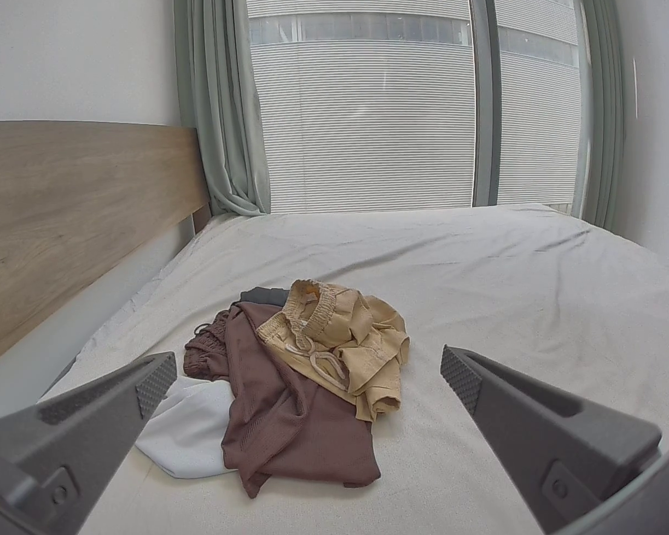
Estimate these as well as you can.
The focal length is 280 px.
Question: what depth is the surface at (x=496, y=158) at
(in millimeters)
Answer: 1471

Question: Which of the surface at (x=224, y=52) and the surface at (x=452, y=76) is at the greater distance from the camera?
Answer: surface at (x=452, y=76)

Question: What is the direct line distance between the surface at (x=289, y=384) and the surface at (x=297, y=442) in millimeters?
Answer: 92

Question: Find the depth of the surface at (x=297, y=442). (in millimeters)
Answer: 354

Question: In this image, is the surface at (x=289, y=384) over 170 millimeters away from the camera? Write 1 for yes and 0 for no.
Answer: 1

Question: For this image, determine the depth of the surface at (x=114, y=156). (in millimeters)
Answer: 613

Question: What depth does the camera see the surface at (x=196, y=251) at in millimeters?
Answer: 969

